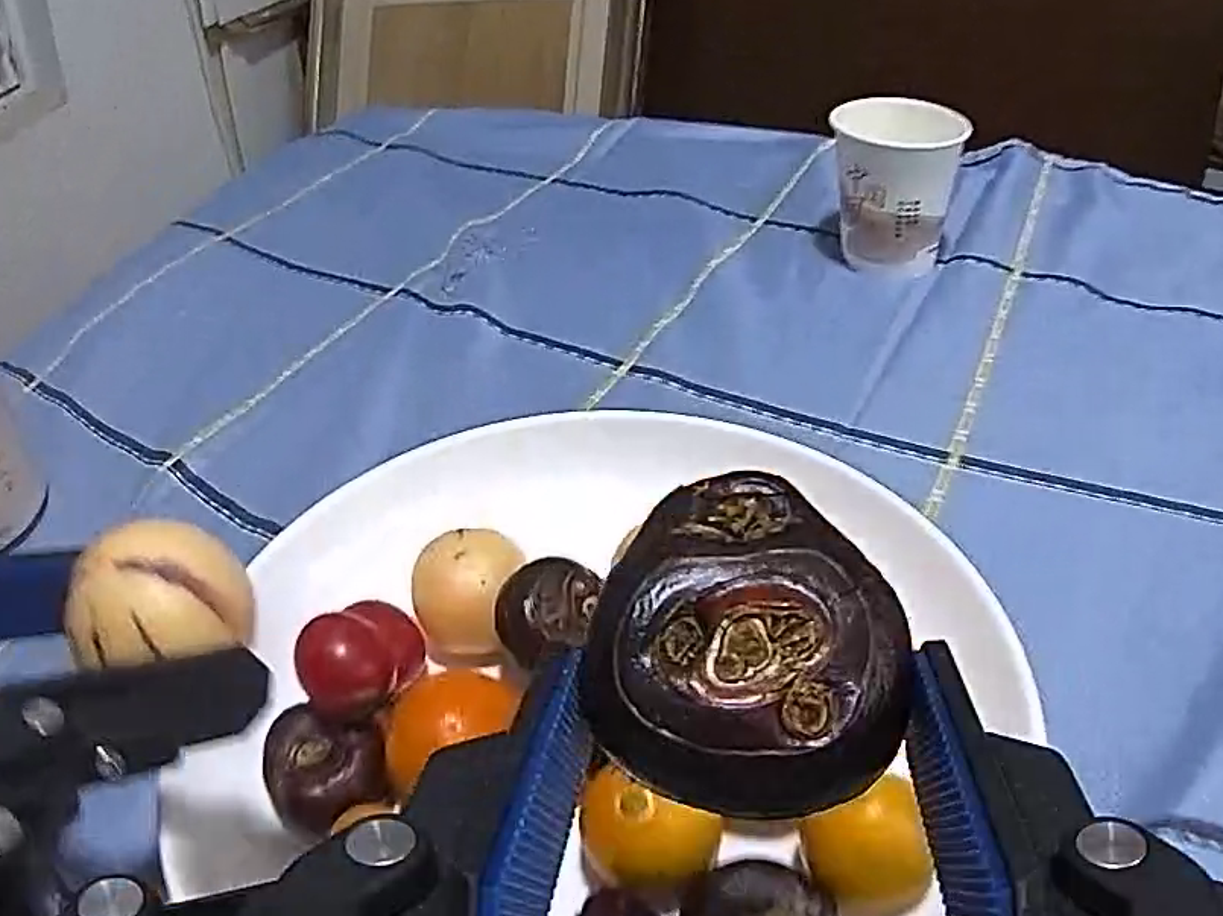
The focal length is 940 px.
Real-world size check: is the paper cup or the small round red cherry tomato at (x=344, y=660) larger? The paper cup
If the robot picked up the small round red cherry tomato at (x=344, y=660), which horizontal direction would it need to carry it to reach the paper cup? Right
So in this shot, is the yellow-orange round fruit at (x=157, y=591) right or left of the paper cup? Left
